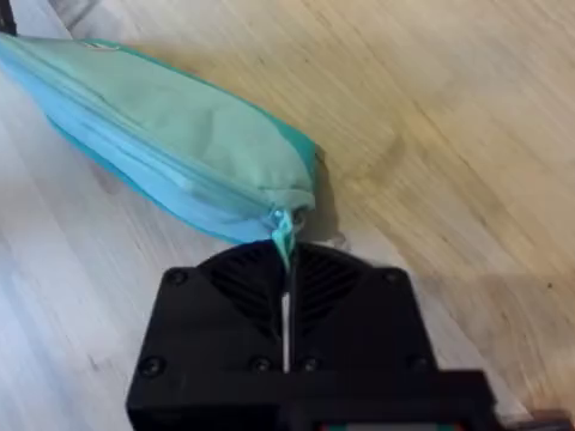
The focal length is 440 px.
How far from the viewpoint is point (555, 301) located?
232 mm

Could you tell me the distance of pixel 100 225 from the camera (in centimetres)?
31.7

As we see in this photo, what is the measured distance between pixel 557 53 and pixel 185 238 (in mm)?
250

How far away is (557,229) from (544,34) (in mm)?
111

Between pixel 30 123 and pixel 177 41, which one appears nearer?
pixel 177 41

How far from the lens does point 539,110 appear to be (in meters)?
0.244

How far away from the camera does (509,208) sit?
24.3 cm

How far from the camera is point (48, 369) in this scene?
1.032ft

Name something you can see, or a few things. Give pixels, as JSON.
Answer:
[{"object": "bag", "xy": [170, 120]}]

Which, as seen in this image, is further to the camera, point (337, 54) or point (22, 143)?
point (22, 143)

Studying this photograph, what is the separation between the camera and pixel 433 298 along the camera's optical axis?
24.8 centimetres

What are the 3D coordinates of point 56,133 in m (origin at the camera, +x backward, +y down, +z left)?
(-0.336, -0.064, 0.178)

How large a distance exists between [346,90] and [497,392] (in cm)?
19.2

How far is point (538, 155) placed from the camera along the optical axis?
0.794ft

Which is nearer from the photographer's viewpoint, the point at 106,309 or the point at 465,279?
the point at 465,279

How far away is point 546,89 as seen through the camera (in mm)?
245

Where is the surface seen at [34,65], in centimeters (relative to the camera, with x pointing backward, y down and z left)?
(-23.4, -8.1, 13.7)

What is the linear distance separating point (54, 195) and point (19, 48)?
12.6cm
